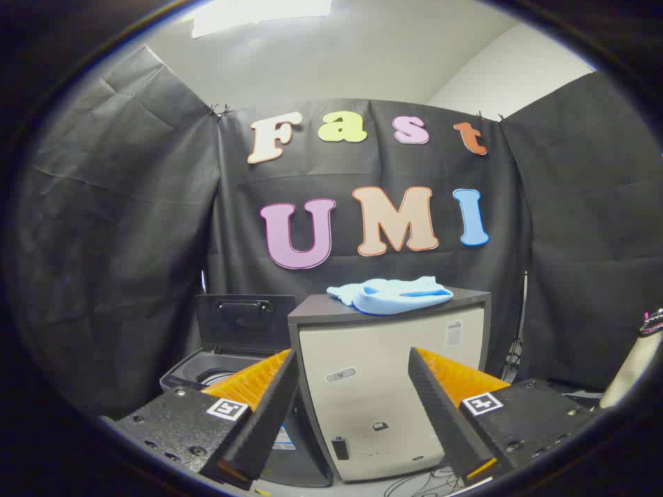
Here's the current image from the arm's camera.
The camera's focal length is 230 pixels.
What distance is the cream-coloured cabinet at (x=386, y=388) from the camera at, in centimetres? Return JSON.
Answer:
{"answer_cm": 33.2}
